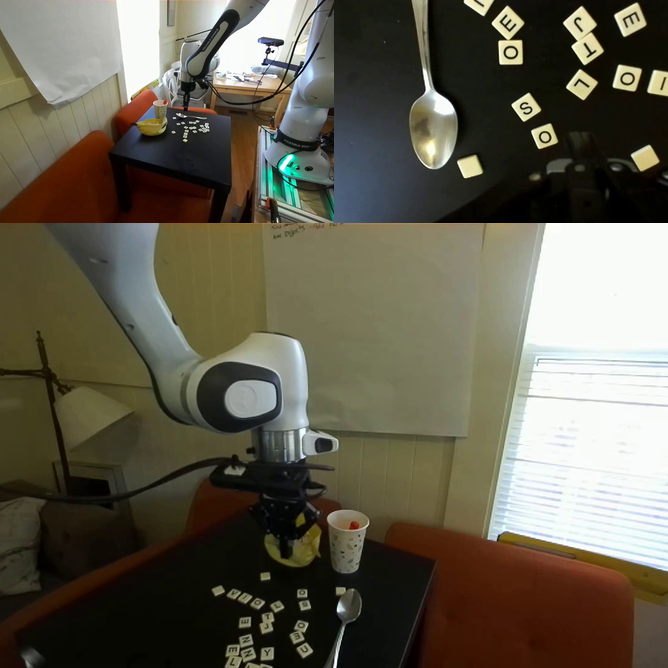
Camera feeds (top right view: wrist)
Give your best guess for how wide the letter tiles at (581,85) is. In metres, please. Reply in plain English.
The width of the letter tiles at (581,85) is 0.020 metres.
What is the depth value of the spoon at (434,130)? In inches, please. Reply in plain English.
The distance from the camera to the spoon at (434,130) is 10.6 inches.
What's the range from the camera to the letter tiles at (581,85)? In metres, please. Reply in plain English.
The camera is separated from the letter tiles at (581,85) by 0.264 metres.
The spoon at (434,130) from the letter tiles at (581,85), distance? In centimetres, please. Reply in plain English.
The distance separating the spoon at (434,130) and the letter tiles at (581,85) is roughly 12.9 centimetres.
